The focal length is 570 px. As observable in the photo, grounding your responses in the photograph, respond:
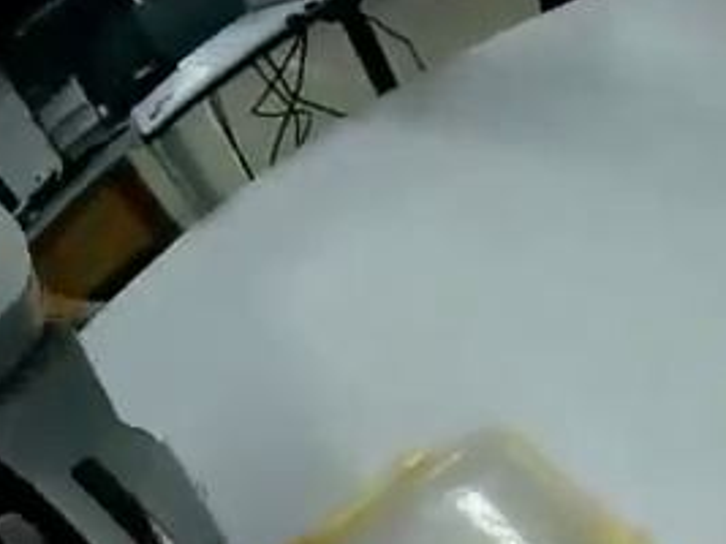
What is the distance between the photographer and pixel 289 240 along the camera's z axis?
0.500 meters

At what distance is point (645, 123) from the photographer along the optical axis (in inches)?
15.26

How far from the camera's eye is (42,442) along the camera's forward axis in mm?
104

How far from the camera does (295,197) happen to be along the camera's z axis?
570 millimetres

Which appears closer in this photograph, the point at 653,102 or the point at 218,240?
the point at 653,102

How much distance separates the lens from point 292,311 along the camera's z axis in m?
0.410

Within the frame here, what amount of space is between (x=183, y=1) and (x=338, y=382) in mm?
5875

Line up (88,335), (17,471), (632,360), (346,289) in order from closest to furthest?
(17,471), (632,360), (346,289), (88,335)

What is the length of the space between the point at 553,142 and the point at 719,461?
0.969ft

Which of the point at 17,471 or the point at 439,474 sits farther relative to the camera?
the point at 439,474

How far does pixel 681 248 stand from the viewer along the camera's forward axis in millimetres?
277

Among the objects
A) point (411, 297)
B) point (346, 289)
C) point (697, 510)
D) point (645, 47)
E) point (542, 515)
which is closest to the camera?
point (697, 510)

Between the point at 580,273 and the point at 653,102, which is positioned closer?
the point at 580,273

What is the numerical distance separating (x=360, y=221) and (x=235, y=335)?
131 mm

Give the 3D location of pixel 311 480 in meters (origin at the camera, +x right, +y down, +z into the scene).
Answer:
(-0.029, 0.105, 0.282)

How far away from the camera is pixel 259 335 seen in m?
0.410

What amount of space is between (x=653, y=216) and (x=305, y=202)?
32.7cm

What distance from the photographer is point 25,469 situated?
0.099 m

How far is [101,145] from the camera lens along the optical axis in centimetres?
204.5

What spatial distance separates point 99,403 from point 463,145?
0.416 metres

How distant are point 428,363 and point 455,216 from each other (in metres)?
0.134

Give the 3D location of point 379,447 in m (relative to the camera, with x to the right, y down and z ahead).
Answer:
(0.007, 0.086, 0.274)

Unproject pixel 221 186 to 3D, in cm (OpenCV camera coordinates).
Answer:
(-57.3, -35.9, 226.5)
